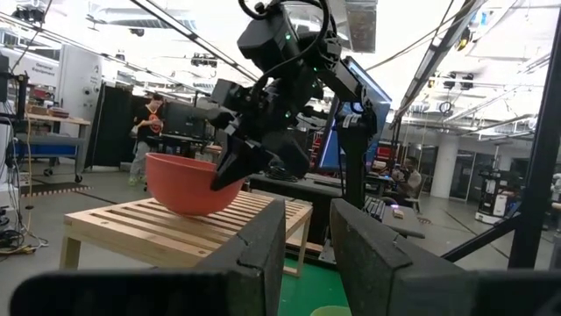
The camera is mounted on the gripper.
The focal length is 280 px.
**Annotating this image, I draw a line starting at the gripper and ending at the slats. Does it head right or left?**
left

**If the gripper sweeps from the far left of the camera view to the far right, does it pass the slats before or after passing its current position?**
before

